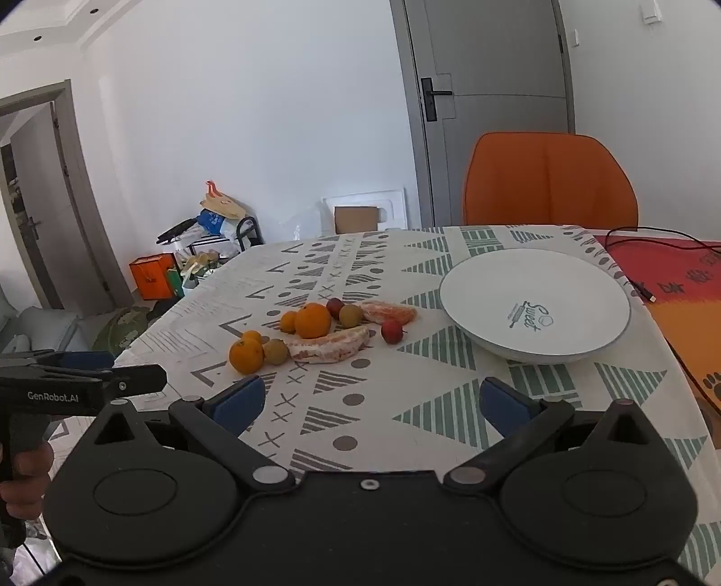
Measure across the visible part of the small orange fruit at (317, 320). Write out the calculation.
Actual size ≈ 3.9 cm
Edges: (295, 320), (331, 320)
Size in the image = 331 - 295 = 36 px
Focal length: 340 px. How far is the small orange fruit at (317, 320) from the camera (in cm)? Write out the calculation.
Distance = focal length * actual size / size in the image = 340 * 3.9 / 36 = 36.8 cm
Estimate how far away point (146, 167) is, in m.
1.857
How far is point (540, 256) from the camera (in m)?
0.377
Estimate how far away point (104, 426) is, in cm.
6.1
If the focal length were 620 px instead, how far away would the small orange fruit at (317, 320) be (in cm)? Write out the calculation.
Distance = focal length * actual size / size in the image = 620 * 3.9 / 36 = 67.2 cm
